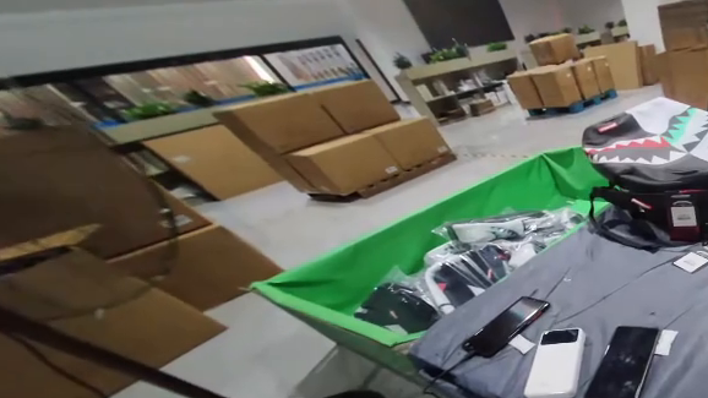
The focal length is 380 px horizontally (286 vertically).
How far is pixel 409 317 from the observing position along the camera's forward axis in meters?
1.677

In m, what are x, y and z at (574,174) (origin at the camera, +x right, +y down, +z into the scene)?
(1.168, -0.304, 2.463)

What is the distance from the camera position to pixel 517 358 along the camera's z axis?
59.3cm

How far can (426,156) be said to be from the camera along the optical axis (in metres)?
5.282

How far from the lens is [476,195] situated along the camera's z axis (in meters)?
2.387

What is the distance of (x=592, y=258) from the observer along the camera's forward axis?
0.748 metres

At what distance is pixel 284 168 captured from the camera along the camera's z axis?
628.4cm

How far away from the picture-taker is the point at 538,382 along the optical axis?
50.6 centimetres

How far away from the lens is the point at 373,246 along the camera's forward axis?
2177mm

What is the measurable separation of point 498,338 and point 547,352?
12.6 cm

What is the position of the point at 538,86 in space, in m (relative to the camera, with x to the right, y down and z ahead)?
(2.249, -2.371, 6.036)

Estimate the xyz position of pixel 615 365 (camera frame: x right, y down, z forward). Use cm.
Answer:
(28.7, 30.3, 44.8)

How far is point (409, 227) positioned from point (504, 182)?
663 millimetres

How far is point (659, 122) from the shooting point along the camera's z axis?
2.775 ft
